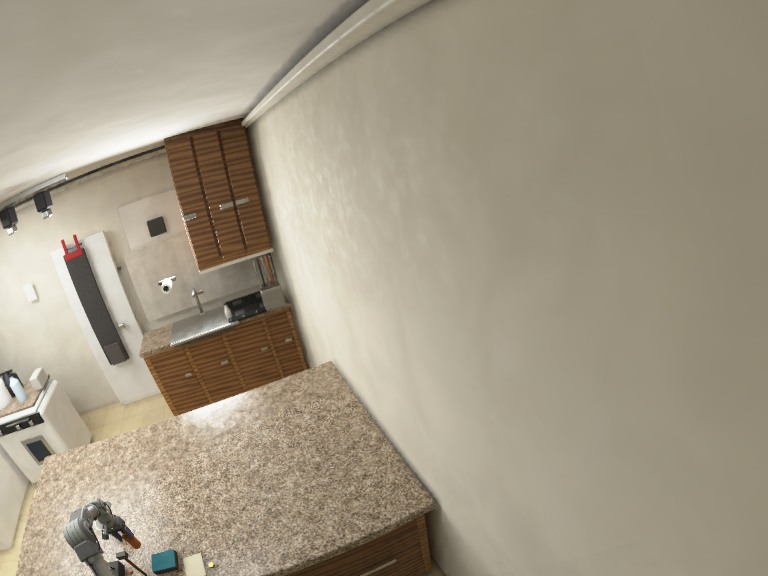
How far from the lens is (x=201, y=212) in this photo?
2.945m

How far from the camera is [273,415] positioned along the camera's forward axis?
6.864 ft

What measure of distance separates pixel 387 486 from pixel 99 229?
3765 millimetres

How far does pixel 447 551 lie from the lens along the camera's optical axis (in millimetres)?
1587

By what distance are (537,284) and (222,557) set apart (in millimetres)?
1652

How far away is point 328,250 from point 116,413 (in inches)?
153.49

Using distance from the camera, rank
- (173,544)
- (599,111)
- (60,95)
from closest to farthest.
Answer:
(599,111) → (60,95) → (173,544)

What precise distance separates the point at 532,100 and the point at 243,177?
301.8cm

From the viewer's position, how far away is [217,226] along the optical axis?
3.050 meters

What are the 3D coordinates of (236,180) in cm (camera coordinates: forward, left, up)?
(299.8, 128.8, 93.9)

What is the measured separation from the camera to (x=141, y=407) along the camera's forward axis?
3648mm

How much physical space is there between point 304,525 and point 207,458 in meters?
0.764

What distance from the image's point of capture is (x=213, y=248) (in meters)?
3.094

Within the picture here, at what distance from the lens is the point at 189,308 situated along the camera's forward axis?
3.892 meters

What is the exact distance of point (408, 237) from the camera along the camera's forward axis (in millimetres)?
957

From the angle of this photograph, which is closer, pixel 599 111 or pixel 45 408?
pixel 599 111

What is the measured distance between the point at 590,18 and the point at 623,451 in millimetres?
630

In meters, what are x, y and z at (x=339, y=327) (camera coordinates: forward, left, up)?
(2.026, 0.243, -0.216)

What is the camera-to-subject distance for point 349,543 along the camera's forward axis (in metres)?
1.293

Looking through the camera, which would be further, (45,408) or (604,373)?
(45,408)

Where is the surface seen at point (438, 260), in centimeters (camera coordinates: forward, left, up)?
(85.7, -12.6, 6.4)

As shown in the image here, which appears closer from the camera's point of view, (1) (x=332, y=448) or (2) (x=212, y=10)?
(2) (x=212, y=10)

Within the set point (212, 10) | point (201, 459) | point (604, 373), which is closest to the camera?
point (604, 373)
